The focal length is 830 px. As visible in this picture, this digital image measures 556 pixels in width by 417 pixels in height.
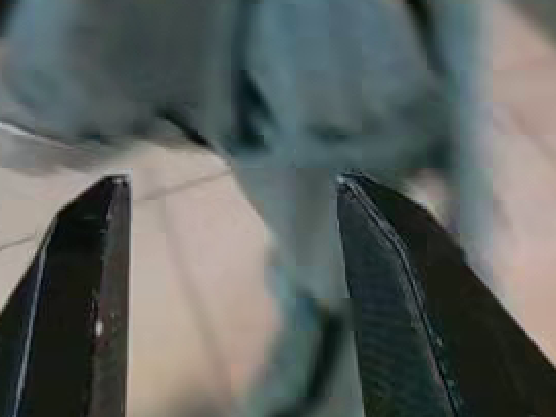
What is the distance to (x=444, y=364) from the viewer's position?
80 millimetres

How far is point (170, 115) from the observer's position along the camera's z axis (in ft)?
1.144

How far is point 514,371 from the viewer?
0.081 metres

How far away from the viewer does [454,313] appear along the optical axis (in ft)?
0.278

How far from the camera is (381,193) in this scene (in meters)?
0.107

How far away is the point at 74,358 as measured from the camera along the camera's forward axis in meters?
0.076
